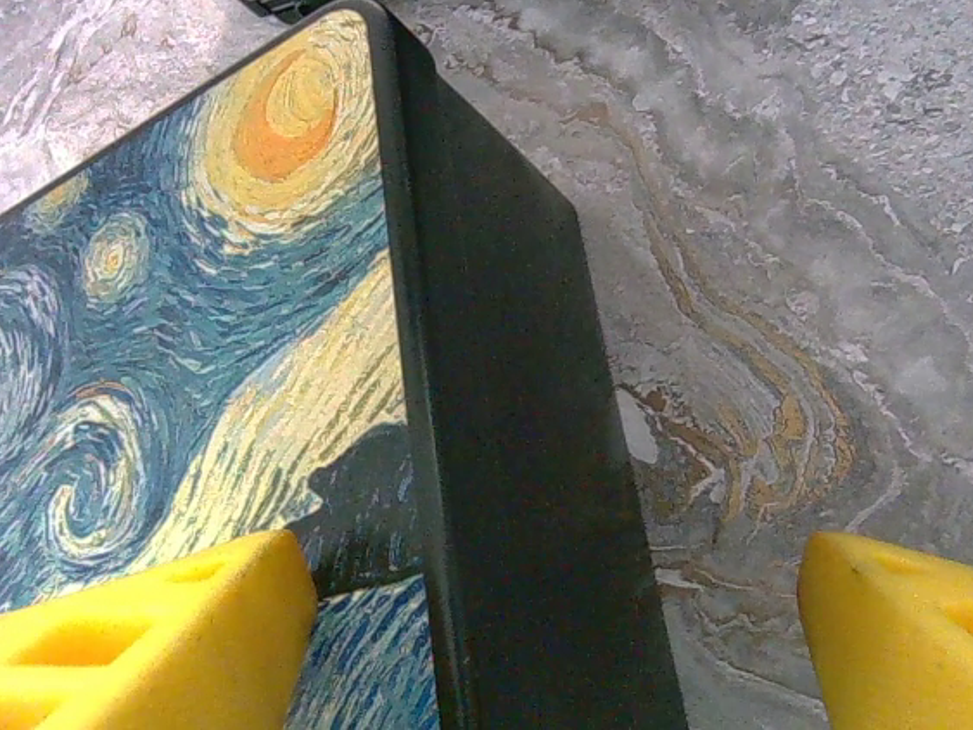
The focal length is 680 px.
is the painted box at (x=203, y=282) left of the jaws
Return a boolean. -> True
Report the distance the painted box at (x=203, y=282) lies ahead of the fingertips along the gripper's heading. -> 41 mm
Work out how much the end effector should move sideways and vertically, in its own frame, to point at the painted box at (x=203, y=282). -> Left 62 mm; up 26 mm
